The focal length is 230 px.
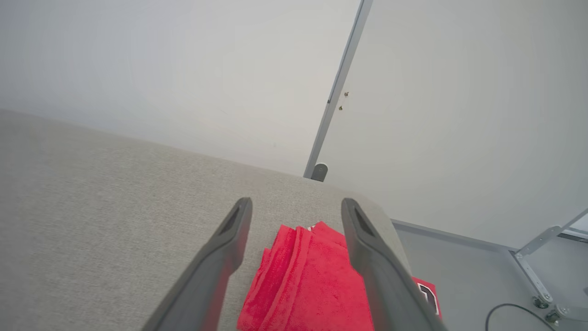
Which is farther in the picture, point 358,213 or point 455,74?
point 455,74

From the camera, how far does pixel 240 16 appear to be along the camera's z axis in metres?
0.468

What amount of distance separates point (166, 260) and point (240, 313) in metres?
0.111

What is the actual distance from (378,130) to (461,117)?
0.243 meters

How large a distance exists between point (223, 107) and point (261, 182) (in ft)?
0.848

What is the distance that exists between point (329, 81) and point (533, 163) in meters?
0.717

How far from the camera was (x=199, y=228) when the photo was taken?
0.306 meters

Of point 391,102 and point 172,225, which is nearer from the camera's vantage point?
point 172,225

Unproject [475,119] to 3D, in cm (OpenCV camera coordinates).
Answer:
(52.9, -12.6, 64.6)

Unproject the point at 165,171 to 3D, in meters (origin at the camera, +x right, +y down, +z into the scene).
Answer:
(-0.213, 0.013, 0.377)

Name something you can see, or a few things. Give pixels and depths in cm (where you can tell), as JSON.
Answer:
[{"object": "garment", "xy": [308, 281], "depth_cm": 25.8}, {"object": "black cable", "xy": [503, 305]}]

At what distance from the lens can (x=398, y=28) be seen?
515 mm

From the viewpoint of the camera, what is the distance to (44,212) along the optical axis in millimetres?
262

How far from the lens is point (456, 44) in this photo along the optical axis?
52.8 centimetres

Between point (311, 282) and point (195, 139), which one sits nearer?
point (311, 282)

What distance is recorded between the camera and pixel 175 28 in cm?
47.4

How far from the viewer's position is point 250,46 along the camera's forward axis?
0.499 metres

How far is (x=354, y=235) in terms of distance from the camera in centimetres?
8.4
